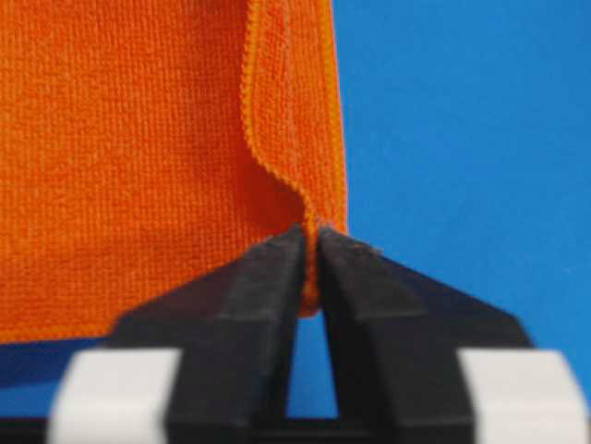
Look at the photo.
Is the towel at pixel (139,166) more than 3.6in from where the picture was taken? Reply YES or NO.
YES
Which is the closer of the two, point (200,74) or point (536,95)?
point (200,74)
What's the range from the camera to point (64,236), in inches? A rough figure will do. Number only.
7
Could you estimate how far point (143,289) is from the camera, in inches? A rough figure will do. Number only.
7
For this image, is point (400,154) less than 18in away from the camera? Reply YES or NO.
YES
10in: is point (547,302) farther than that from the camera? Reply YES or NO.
NO
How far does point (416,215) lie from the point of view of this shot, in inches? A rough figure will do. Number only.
8
